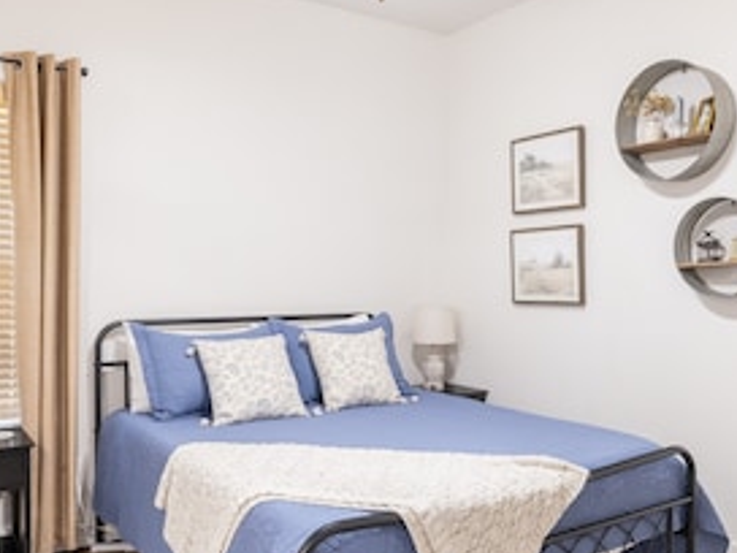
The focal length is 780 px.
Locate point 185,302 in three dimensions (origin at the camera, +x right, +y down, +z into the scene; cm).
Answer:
(-93, 14, 412)

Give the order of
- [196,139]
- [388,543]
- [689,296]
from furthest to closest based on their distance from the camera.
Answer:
[196,139]
[689,296]
[388,543]

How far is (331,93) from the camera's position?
4620 mm

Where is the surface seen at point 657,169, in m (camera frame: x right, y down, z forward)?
(1.39, -0.51, 3.65)

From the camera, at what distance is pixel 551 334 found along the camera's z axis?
4.23 metres

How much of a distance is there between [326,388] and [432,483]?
55.8 inches

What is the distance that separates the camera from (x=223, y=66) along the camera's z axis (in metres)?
4.25

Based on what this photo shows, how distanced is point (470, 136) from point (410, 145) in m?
0.37

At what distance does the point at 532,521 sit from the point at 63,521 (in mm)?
2347

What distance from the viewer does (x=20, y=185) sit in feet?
11.7

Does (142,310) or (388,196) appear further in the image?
(388,196)

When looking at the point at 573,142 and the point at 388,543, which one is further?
the point at 573,142

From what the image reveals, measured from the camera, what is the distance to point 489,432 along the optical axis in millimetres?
3073

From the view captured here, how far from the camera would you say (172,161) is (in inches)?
161

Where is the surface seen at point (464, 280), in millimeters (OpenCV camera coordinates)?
(618, 28, 4863)

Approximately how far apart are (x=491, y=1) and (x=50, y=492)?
3417 millimetres

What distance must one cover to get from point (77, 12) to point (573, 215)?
8.65 ft

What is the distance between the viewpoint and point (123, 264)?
3.95m

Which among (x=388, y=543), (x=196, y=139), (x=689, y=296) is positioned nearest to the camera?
(x=388, y=543)

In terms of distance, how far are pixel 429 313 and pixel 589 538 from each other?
2.25 meters

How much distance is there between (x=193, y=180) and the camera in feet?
13.7

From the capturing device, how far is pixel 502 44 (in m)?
4.60
